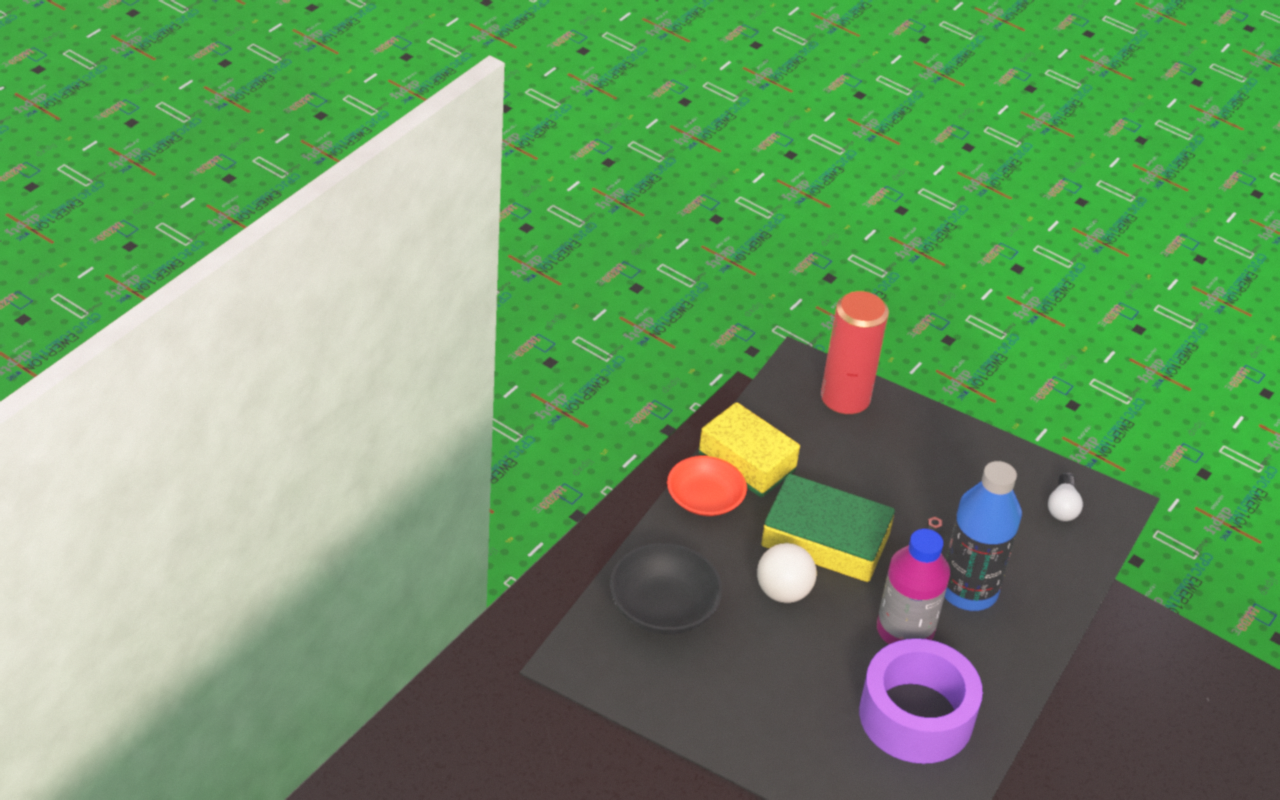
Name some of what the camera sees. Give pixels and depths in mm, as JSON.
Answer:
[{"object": "bowl", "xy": [707, 485], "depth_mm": 2228}, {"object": "bulb", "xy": [1065, 499], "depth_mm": 2211}]

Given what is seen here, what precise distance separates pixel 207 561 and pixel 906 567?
75.0cm

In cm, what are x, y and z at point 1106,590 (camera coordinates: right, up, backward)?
(46.0, -18.8, -217.1)

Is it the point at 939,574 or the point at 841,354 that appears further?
the point at 841,354

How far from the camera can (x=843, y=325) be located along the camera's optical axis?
88.05 inches

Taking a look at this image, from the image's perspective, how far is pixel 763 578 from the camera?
82.88 inches

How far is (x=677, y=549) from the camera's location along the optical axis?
2.131m

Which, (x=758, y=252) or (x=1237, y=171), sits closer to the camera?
(x=758, y=252)

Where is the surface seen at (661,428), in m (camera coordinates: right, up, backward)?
(0.033, -0.043, -3.352)

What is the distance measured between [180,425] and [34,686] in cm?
29.3

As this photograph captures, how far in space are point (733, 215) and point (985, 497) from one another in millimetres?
1722

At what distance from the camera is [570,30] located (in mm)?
4061

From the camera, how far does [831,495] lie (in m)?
2.186

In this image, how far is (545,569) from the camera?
214.3 centimetres

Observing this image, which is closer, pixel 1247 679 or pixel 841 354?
pixel 1247 679

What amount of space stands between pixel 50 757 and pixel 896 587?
0.878 meters

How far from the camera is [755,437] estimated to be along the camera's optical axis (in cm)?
223.2

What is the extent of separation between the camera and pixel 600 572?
214.2 cm
